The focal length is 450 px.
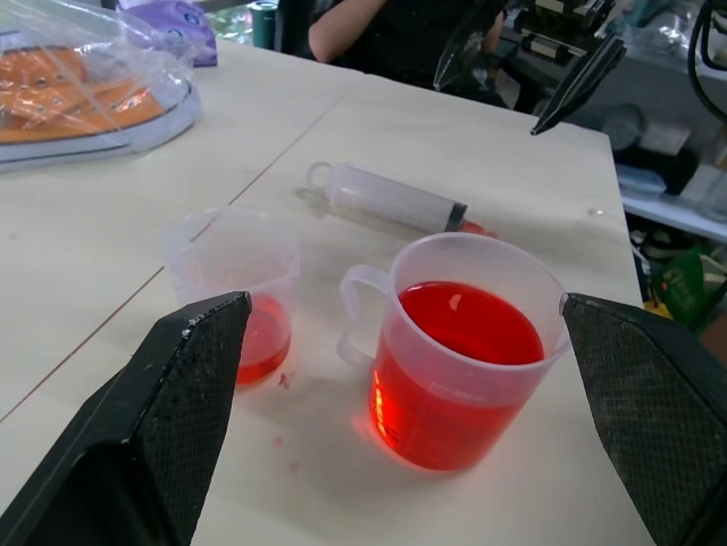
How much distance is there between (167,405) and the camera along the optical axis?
63 mm

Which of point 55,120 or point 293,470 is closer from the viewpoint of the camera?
point 293,470

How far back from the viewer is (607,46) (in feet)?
0.830

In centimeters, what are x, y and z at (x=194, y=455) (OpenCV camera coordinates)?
(-2.7, 2.9, 7.1)

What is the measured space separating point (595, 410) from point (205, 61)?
0.730m

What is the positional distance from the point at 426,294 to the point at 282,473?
0.125 meters

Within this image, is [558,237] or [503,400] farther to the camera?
[558,237]

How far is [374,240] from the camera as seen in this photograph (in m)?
0.402

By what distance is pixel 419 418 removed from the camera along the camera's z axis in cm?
22.6

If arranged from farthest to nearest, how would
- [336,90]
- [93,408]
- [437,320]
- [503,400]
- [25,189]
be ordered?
[336,90]
[25,189]
[437,320]
[503,400]
[93,408]

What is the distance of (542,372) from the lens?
200 millimetres

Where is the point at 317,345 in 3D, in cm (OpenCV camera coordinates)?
(-3.3, 4.8, 30.8)

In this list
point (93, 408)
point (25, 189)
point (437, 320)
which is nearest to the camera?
point (93, 408)

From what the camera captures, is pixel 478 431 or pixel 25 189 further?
pixel 25 189

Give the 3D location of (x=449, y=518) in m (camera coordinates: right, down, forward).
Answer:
(0.043, 0.124, 0.228)

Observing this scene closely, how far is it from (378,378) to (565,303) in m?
0.152

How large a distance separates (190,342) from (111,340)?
25.1 centimetres

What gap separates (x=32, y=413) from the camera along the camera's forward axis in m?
0.237

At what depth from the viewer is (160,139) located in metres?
0.480

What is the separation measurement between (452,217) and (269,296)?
211mm

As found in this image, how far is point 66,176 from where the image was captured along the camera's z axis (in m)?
0.417

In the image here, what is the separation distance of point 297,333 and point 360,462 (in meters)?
0.102

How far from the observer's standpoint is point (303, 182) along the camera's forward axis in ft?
1.527
